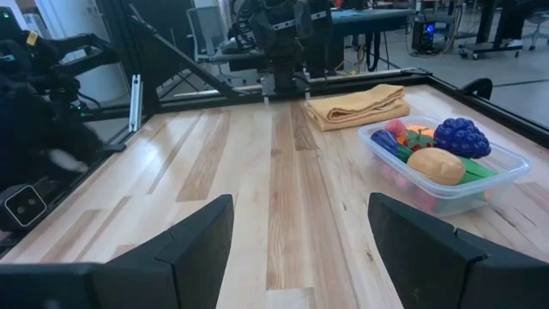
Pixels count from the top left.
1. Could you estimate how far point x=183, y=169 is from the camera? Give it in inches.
18.5
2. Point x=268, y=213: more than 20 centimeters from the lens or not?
yep
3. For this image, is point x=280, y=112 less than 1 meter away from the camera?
yep
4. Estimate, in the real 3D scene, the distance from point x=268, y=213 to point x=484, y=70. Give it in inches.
162.6
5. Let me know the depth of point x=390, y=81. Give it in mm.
722
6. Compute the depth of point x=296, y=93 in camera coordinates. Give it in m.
0.717
